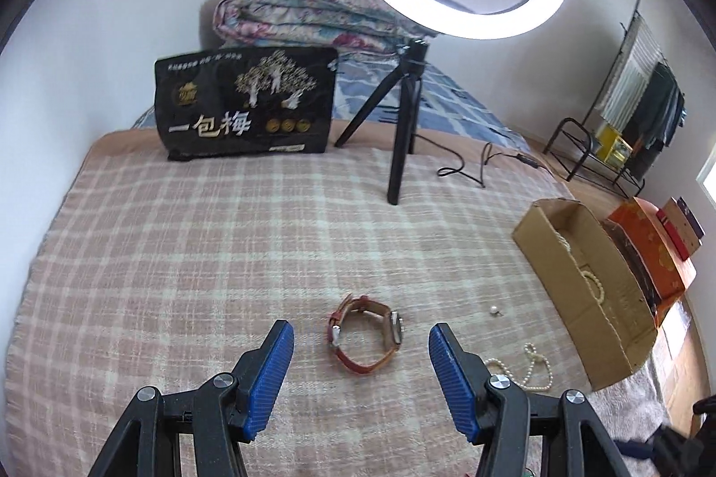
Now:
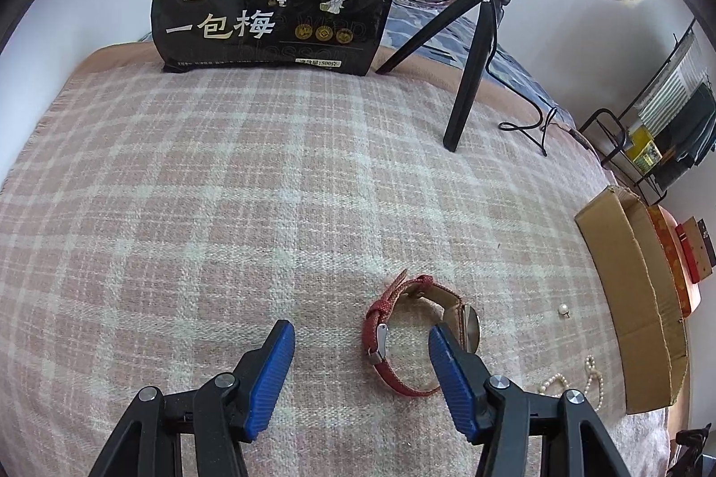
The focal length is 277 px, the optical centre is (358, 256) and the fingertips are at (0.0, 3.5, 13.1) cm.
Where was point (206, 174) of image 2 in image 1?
[219, 244]
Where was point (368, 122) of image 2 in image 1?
[326, 194]
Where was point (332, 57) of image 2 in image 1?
[296, 142]
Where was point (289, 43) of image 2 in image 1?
[263, 136]
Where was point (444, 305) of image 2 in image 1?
[382, 315]
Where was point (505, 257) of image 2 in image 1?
[434, 278]
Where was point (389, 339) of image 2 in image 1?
[346, 339]
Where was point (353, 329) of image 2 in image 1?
[321, 333]
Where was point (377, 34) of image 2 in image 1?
[328, 116]
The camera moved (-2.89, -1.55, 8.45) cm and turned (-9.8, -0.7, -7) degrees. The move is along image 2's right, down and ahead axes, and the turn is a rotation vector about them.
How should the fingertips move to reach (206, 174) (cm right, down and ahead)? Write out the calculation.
Match in image 1: (219, 244)
Lens distortion: too large to triangulate
Depth by eye ≈ 14.8 cm
Right of the camera ≈ -9.5 cm
Down from the camera ≈ -5.1 cm
Offset = (right, down, depth) - fingertips = (-9.5, -5.1, 14.8) - (0.0, 3.5, 13.1) = (-9.5, -8.6, 1.7) cm
If I closed now, would that point be between the fingertips? no
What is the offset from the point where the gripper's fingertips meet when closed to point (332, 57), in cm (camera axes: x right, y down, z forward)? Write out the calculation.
Match in image 1: (296, 142)
Lens distortion: large, but it mostly cancels out here
With the camera's turn undone = (296, 142) rotated by (9.8, 0.7, 7) degrees = (313, 75)
Disparity in x = 313 - 332 = -19 px
Pixels from centre = 313 - 358 = -45 px
Depth = (focal length * move right - pixels from centre * move ahead) / disparity = (277 * (-2.89) - (-45) * 8.45) / (-19) = (-800.53 - (-380.25)) / (-19) = -420.28 / (-19) = 22.1 cm
Right of the camera ≈ -2.6 cm
Down from the camera ≈ -19.7 cm
Offset = (right, down, depth) - fingertips = (-2.6, -19.7, 22.1) - (0.0, 3.5, 13.1) = (-2.6, -23.2, 9.0) cm
If I closed now, would that point be between the fingertips? no
